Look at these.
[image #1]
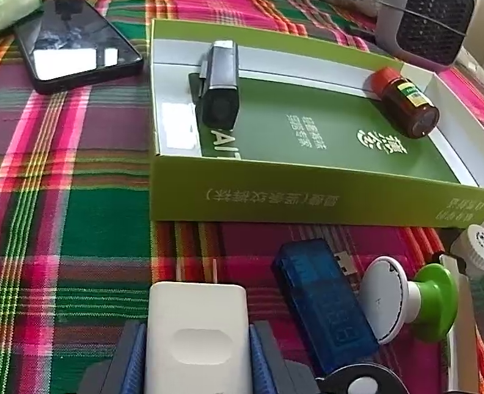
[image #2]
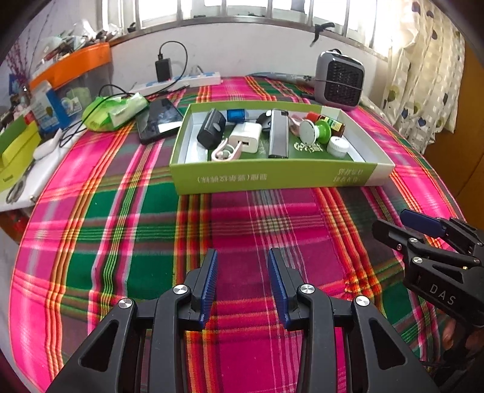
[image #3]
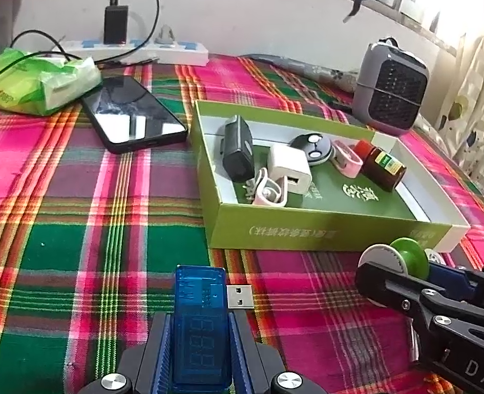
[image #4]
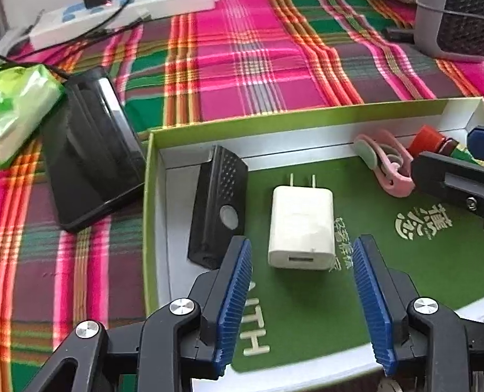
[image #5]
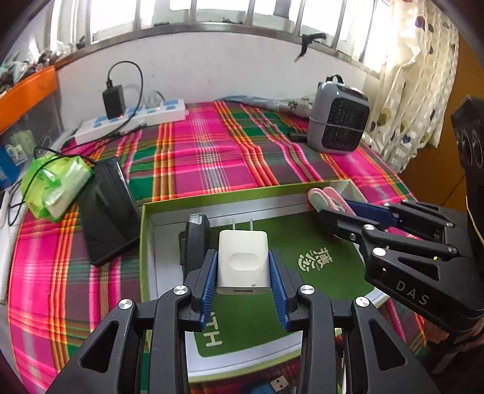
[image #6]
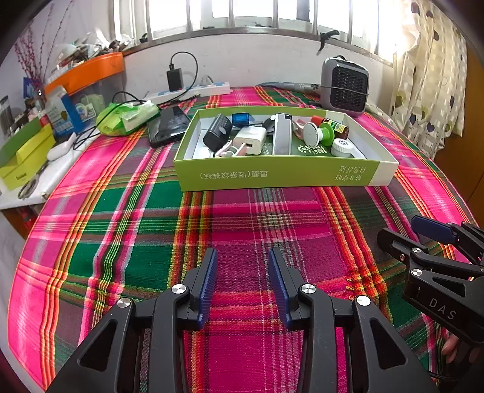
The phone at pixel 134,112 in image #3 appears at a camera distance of 281 mm.
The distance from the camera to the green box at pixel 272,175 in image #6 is 160 mm.
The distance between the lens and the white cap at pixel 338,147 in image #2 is 195 mm.
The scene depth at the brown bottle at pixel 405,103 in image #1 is 247 mm.
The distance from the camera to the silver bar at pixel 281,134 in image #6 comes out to 201 mm.
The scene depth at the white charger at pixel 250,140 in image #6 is 199 mm.
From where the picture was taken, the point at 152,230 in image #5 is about 161 mm away.
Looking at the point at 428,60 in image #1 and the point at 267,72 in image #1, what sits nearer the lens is the point at 267,72 in image #1.
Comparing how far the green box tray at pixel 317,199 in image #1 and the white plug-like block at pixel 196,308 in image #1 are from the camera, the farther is the green box tray.
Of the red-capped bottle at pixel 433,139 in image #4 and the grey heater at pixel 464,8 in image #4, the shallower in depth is the red-capped bottle.
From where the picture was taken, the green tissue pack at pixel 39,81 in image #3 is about 240 mm away.
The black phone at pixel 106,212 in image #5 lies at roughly 166 mm from the camera.
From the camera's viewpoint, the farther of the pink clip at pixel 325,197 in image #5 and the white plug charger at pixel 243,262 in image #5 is the pink clip.
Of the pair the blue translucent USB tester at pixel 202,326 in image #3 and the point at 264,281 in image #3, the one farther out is the point at 264,281 in image #3.
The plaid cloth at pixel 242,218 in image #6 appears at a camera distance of 150 mm.
